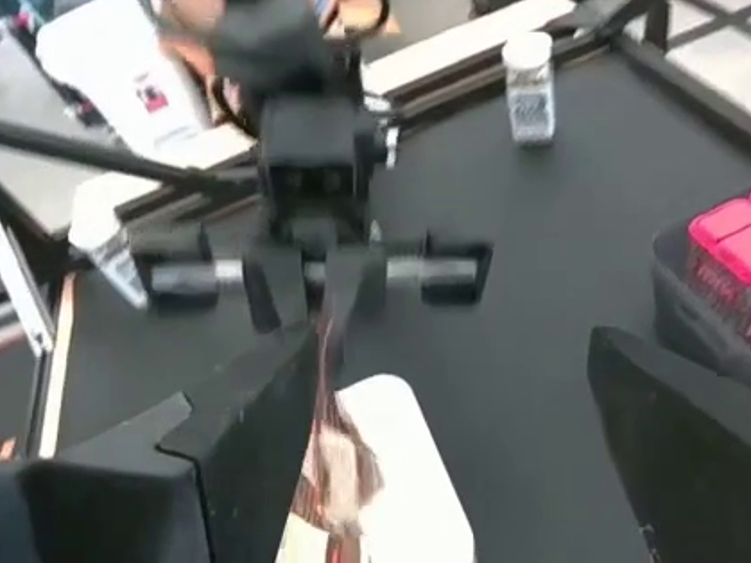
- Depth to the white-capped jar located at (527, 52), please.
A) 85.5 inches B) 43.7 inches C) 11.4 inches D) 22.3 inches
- D
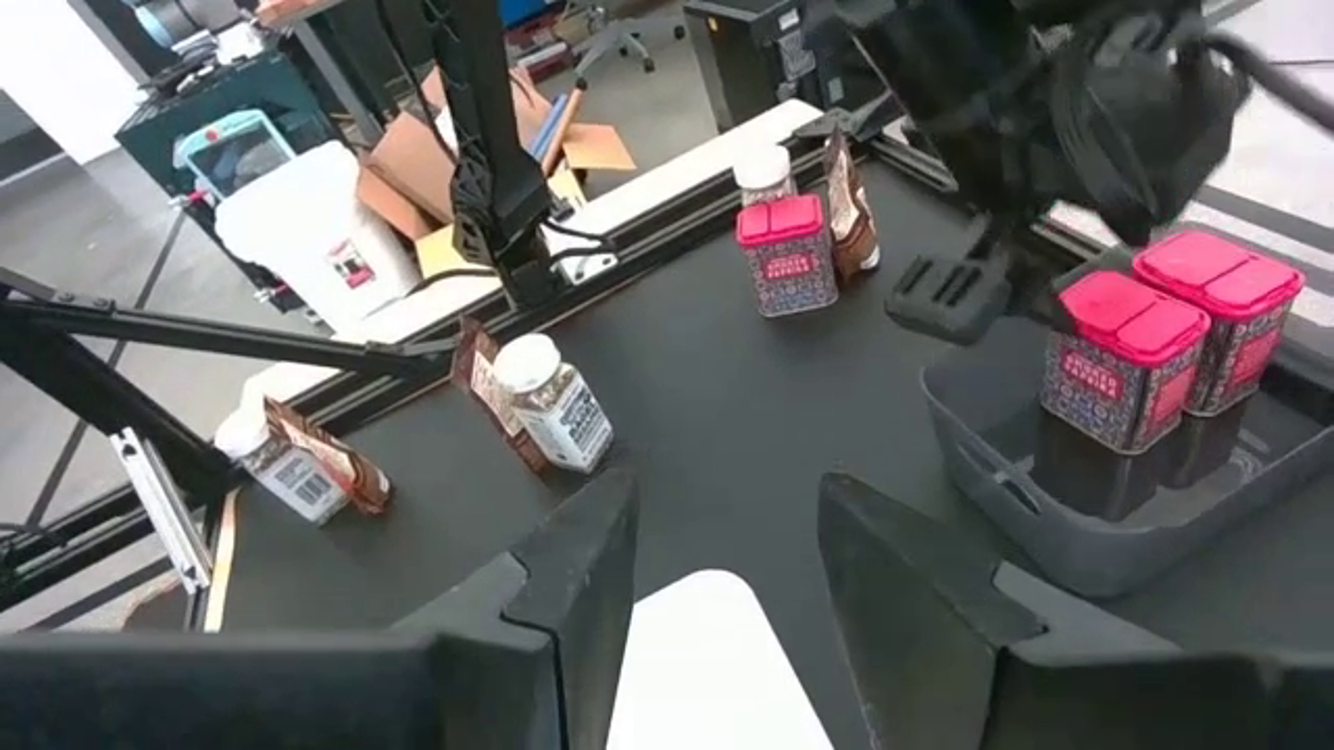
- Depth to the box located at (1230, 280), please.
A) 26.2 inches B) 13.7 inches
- B
